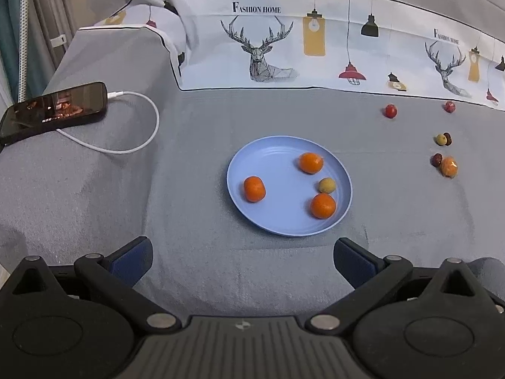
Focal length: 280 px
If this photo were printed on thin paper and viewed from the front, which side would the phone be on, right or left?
left

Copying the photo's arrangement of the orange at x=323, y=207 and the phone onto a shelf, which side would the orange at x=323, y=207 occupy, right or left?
right

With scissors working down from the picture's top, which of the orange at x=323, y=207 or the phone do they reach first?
the phone

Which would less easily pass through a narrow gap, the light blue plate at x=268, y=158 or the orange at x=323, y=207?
the light blue plate

